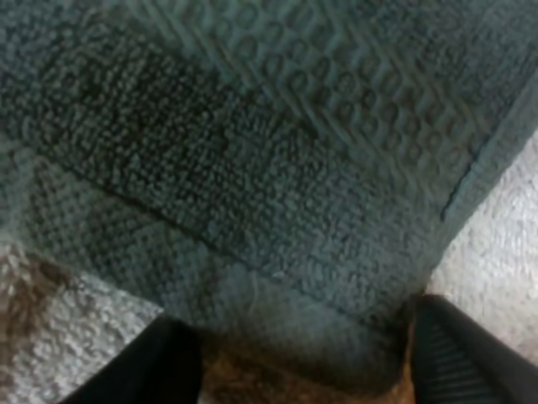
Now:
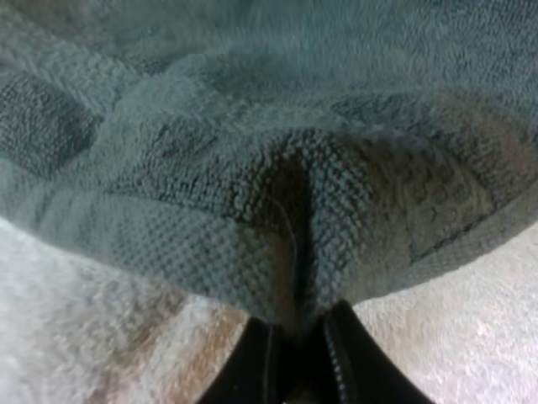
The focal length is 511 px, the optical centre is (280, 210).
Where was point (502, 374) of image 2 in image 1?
out of view
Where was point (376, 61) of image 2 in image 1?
out of view
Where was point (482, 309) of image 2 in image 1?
out of view
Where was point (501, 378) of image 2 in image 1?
out of view
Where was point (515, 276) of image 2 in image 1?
out of view
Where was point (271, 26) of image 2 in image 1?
out of view
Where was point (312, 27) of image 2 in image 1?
out of view
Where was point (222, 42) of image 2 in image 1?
out of view
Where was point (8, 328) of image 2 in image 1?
out of view
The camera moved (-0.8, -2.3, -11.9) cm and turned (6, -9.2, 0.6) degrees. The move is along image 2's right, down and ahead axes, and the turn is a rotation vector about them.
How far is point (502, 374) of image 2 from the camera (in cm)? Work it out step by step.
Match in image 1: out of view, so can't triangulate
Estimated depth ~ 22.5 cm
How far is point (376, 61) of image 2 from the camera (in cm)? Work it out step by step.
Match in image 1: out of view, so can't triangulate
Estimated depth ~ 19.6 cm
